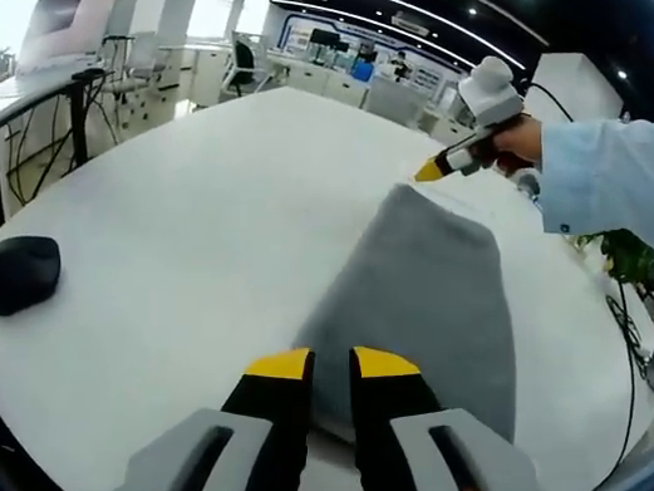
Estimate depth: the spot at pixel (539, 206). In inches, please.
32.5 inches
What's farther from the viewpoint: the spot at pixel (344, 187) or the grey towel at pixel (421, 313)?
The spot at pixel (344, 187)
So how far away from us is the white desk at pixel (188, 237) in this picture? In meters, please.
0.220 meters
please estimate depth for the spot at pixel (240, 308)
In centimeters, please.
18.7 centimeters
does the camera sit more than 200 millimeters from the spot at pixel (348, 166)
Yes
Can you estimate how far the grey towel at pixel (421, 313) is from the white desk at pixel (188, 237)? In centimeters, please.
22.0 centimeters
